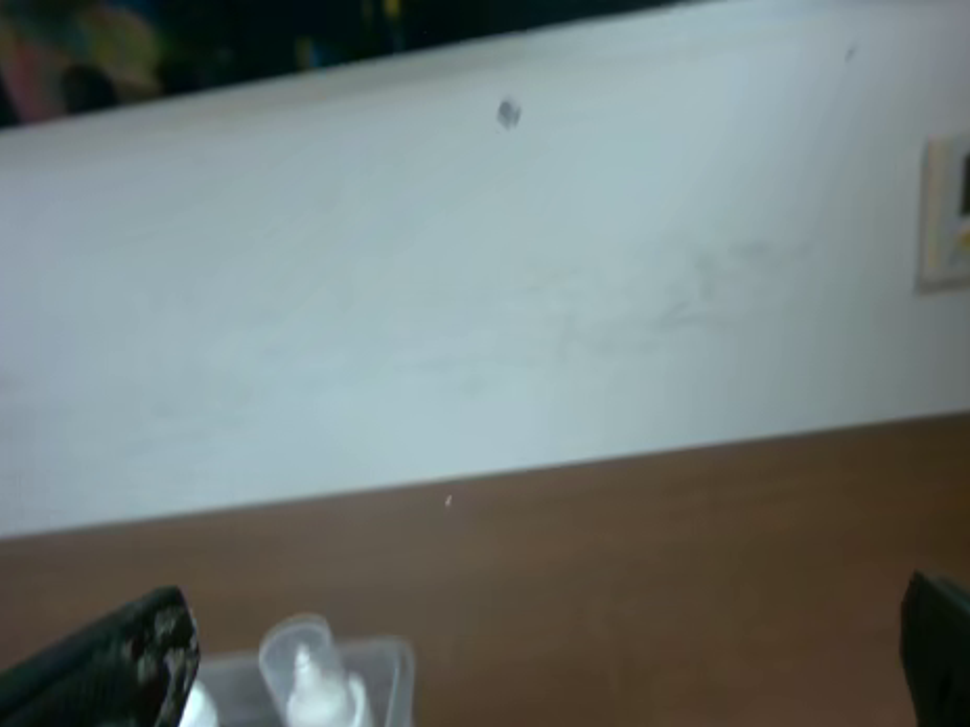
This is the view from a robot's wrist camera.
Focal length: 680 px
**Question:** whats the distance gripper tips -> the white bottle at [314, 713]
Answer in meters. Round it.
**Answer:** roughly 0.23 meters

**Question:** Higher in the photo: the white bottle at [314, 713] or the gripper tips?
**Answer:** the gripper tips

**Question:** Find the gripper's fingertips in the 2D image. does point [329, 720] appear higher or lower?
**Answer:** lower

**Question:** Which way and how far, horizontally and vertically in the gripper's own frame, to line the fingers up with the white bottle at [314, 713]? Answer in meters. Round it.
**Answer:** left 0.09 meters, down 0.17 meters

